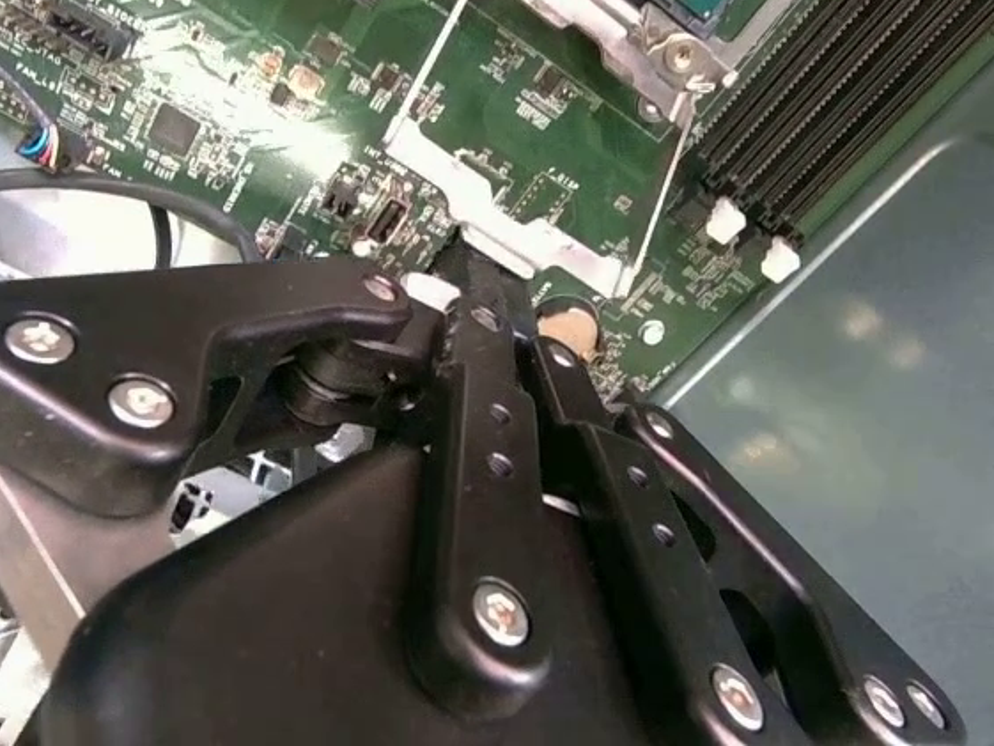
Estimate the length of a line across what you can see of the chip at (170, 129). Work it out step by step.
Real size ≈ 1.1 cm
Edges: (152, 121), (193, 141)
Size in pixels = √((193 − 152)² + (141 − 121)²) = 46 px
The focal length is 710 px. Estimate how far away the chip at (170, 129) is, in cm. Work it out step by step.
Distance = focal length × real size / size in pixels = 710 × 1.1 / 46 = 17.0 cm
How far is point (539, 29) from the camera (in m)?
0.170
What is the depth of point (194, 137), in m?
0.183
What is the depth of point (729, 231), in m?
0.177
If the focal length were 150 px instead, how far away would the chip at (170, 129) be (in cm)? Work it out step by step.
Distance = focal length × real size / size in pixels = 150 × 1.1 / 46 = 3.6 cm
